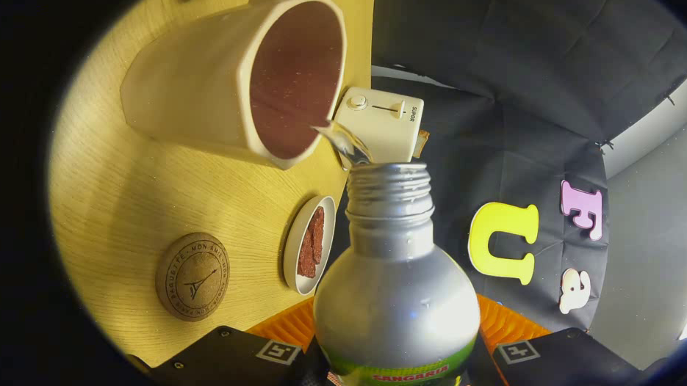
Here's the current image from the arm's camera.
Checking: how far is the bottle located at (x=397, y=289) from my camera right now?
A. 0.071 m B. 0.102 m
A
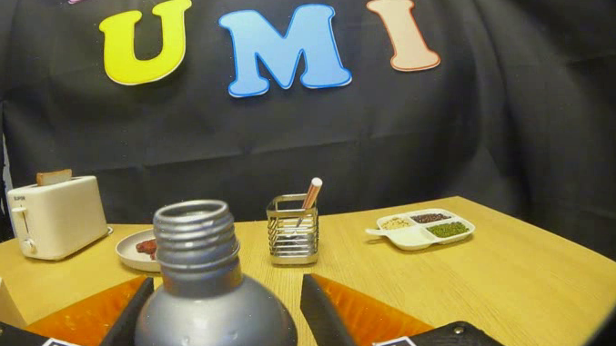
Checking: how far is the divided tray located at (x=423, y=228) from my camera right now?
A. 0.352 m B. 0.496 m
B
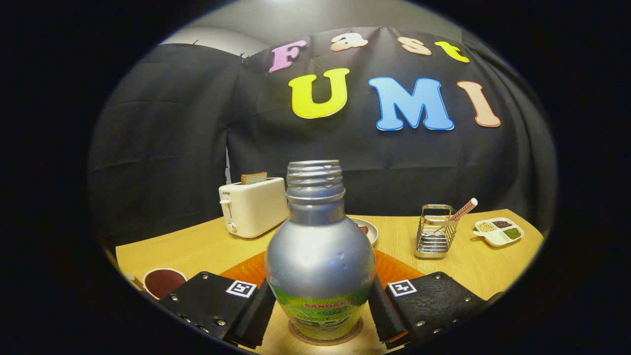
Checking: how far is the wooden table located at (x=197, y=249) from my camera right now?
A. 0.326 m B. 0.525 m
A
